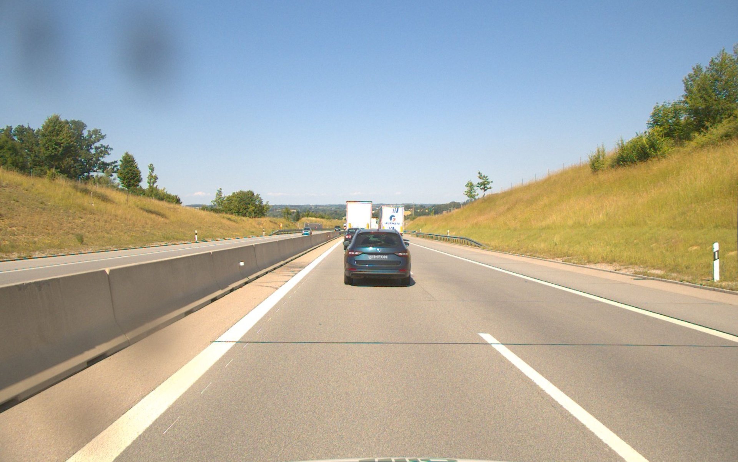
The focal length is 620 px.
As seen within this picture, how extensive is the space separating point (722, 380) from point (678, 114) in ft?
153

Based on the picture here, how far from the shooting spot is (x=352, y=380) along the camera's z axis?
6230mm

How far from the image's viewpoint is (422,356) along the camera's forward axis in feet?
24.1

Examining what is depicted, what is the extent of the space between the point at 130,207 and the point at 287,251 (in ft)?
144

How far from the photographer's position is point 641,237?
27579mm

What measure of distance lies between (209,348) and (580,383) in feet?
14.5

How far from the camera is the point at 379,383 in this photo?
612cm

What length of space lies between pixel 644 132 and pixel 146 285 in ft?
158

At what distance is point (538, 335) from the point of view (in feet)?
29.3

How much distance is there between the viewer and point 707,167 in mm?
28946

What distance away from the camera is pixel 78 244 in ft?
137

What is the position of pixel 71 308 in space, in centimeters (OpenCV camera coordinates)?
(-347, 88, 709)

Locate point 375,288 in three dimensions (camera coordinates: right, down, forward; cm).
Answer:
(1, 138, 1473)

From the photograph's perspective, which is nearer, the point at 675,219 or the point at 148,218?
the point at 675,219

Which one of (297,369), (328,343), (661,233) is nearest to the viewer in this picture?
(297,369)

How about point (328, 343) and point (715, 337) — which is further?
point (715, 337)

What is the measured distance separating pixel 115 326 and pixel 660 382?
6.55 m

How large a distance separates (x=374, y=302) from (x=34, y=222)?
37097 mm

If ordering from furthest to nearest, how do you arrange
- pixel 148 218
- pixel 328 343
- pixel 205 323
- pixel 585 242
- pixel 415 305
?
pixel 148 218 > pixel 585 242 > pixel 415 305 > pixel 205 323 > pixel 328 343

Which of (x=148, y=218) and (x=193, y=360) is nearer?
(x=193, y=360)

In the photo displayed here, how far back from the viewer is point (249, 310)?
11.2 m

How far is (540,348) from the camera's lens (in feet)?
26.0

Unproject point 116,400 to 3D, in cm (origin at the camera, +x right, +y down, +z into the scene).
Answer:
(-224, 143, 538)
